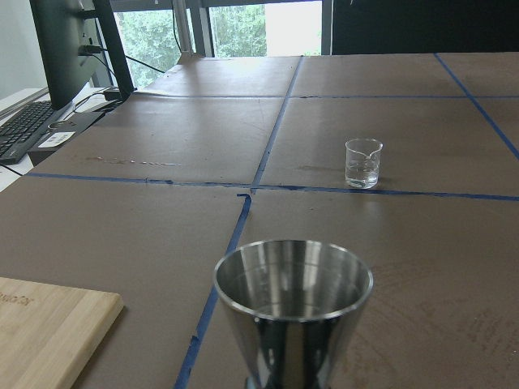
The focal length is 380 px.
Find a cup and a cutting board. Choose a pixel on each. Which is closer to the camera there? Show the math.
Cup: pixel (361, 154), depth ≈ 52.5 cm
Cutting board: pixel (53, 324), depth ≈ 34.5 cm
Compare the depths: 34.5 < 52.5
Closer to the camera: cutting board
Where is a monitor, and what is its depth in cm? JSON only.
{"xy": [63, 22], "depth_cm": 82.9}
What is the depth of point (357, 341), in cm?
33.2
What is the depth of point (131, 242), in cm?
46.8
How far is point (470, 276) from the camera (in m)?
0.39
